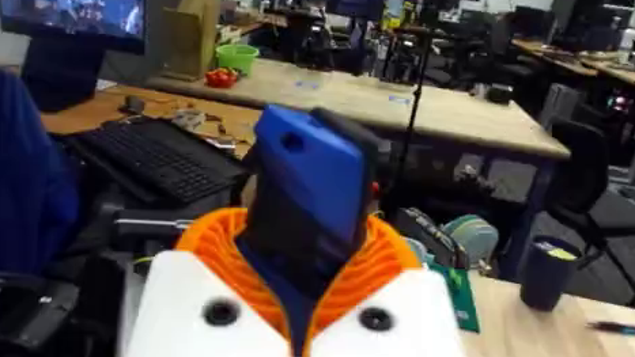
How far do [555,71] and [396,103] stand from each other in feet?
7.734

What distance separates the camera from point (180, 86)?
207.5 cm

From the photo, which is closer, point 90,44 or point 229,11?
point 90,44

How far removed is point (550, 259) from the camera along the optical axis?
79.6 centimetres

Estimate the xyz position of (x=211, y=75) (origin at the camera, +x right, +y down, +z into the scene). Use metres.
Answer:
(-0.465, -0.453, 2.146)

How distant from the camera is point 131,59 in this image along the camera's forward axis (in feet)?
6.861

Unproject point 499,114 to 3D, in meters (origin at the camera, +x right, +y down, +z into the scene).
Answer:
(0.871, -0.308, 2.448)

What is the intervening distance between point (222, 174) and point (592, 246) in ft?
6.103

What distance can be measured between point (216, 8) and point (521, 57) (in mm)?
3139

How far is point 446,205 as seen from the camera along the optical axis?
243.2 cm

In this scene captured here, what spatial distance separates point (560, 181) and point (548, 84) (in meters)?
2.255

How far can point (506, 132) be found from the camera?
7.016 ft

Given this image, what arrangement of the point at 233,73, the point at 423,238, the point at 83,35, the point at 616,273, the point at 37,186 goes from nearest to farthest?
the point at 423,238 < the point at 37,186 < the point at 83,35 < the point at 233,73 < the point at 616,273

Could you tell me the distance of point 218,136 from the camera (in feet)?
5.149

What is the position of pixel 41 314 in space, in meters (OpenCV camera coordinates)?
(-0.189, 0.094, 0.330)

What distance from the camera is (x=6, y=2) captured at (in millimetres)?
1830

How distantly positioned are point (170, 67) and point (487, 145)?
4.572 feet

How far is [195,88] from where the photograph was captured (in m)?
2.057

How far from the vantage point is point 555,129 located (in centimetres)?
227.9

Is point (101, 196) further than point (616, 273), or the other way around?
point (616, 273)

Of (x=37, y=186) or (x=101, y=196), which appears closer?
(x=37, y=186)

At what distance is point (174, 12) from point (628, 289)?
246.5 centimetres

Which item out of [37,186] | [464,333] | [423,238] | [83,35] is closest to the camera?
[464,333]
